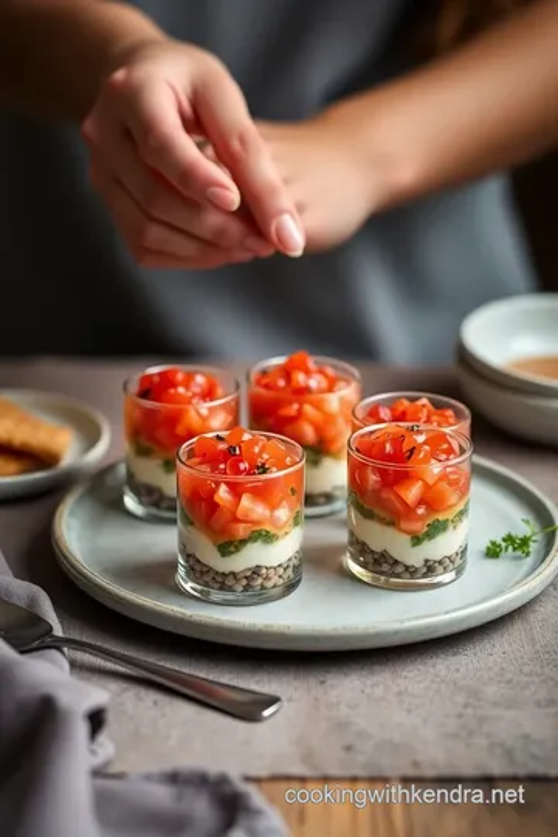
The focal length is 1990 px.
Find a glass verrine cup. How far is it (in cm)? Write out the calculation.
Location: (241, 516)
Edges: (237, 603), (242, 428)
Size in the image = sqrt((242 - 237)^2 + (603 - 428)^2) = 175 px
True size: about 7.7 cm
Depth = focal length * true size / size in the image = 1990 * 7.7 / 175 = 87.6 cm
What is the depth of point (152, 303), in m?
1.27
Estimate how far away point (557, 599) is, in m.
0.89
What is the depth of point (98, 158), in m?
1.04
